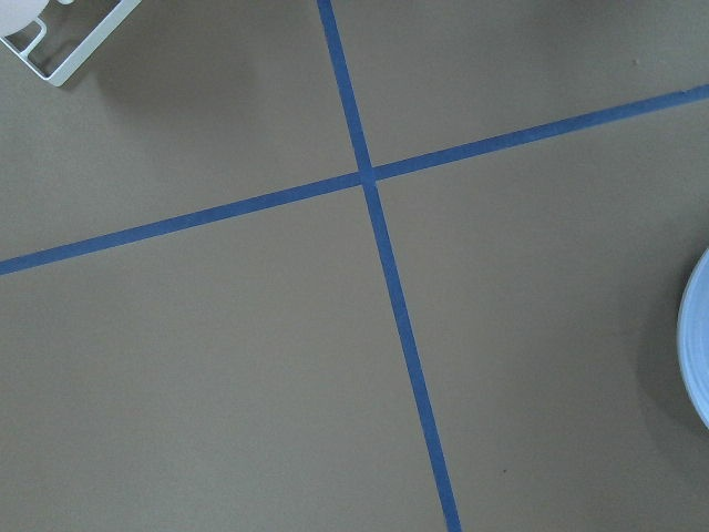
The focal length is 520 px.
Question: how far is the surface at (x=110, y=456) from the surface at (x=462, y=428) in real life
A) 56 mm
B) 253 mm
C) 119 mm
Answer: B) 253 mm

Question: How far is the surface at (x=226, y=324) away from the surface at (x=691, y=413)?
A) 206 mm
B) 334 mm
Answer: B) 334 mm

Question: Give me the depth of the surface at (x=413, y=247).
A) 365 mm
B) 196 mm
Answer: A) 365 mm

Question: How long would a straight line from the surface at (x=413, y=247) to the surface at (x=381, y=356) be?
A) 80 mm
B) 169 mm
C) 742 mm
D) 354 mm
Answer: A) 80 mm

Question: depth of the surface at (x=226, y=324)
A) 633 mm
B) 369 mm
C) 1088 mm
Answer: B) 369 mm

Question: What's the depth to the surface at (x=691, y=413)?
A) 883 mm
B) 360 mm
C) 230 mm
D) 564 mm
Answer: B) 360 mm

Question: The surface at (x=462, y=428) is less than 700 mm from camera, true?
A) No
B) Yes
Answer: B) Yes

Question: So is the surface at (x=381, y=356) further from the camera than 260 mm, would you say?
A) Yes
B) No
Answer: A) Yes

